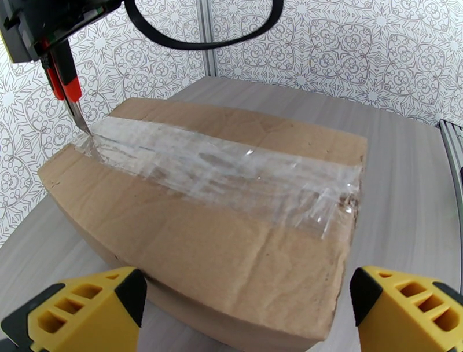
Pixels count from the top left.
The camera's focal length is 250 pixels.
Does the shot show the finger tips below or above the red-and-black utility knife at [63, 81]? In the shot, the finger tips are below the red-and-black utility knife at [63, 81].
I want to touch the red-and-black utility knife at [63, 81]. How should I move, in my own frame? 131 millimeters to the left, 81 millimeters up and 86 millimeters forward to reach the red-and-black utility knife at [63, 81].
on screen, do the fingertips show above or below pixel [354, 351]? The fingertips appear above pixel [354, 351] in the picture.
